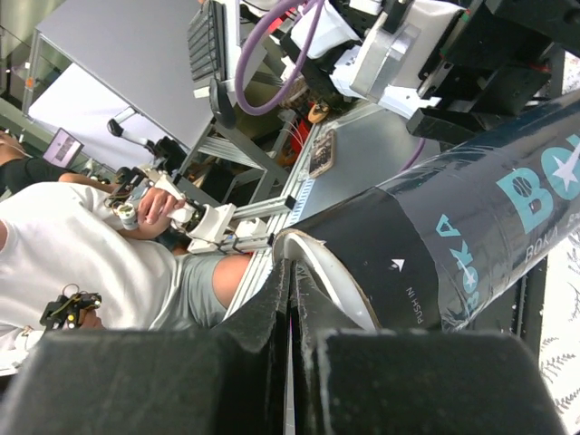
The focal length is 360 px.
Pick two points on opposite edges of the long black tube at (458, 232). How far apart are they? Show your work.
True size ≈ 5.9 cm
Opposite edges: (424, 161), (492, 300)
Apparent size = √((492 - 424)² + (300 - 161)²) = 155 px
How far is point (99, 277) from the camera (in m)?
0.95
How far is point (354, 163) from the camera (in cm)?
77.7
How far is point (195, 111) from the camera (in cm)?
218.6
